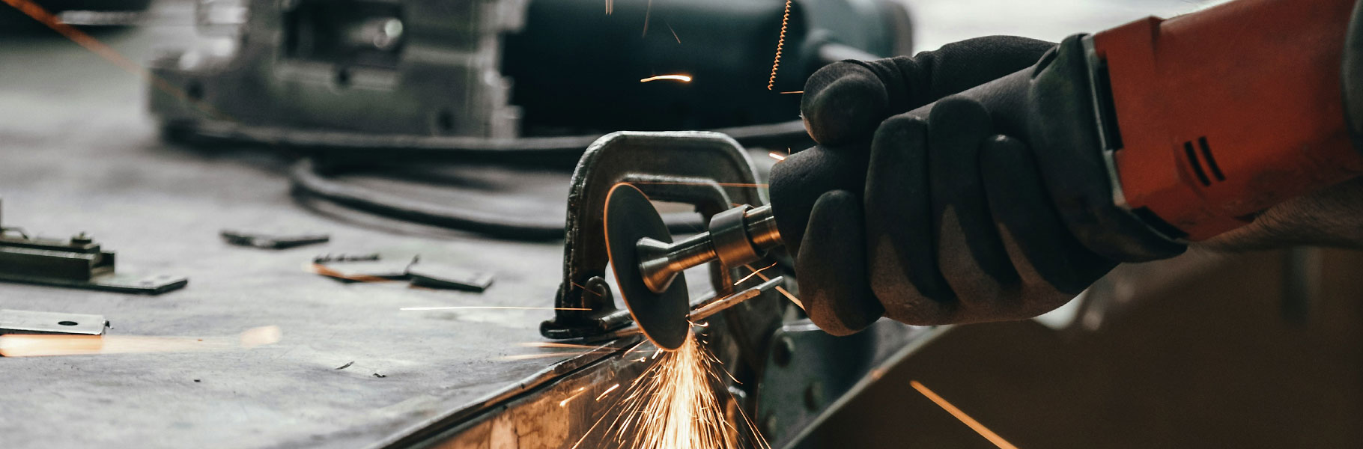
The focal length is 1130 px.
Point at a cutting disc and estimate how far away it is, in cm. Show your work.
Location: (627, 271)
Endpoints: (616, 185), (672, 350)
Size in pixels = √((672 - 616)² + (350 - 185)²) = 174 px
Physical size ≈ 7.5 cm
Depth = focal length · physical size / size in pixels = 1130 · 7.5 / 174 = 48.7 cm
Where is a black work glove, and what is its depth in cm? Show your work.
Location: (937, 197)
Endpoints: (860, 61), (999, 320)
Size in pixels = √((999 - 860)² + (320 - 61)²) = 294 px
Physical size ≈ 11.1 cm
Depth = focal length · physical size / size in pixels = 1130 · 11.1 / 294 = 42.7 cm
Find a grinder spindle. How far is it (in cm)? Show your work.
Location: (669, 259)
Endpoints: (615, 277), (774, 224)
Size in pixels = √((774 - 615)² + (277 - 224)²) = 168 px
Physical size ≈ 7.1 cm
Depth = focal length · physical size / size in pixels = 1130 · 7.1 / 168 = 47.8 cm
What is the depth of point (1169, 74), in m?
0.380
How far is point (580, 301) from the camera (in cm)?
51.2
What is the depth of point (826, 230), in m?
0.436
